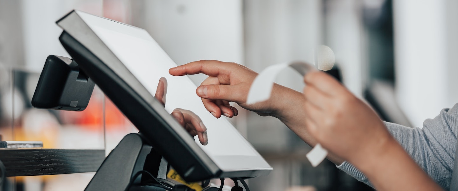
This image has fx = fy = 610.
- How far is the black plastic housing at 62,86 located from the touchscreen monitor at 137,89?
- As the crow flies, the black plastic housing at 62,86 to the touchscreen monitor at 137,89 is 19.9 cm.
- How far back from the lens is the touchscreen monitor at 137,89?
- The touchscreen monitor at 137,89 has a depth from the camera of 79.0 cm.
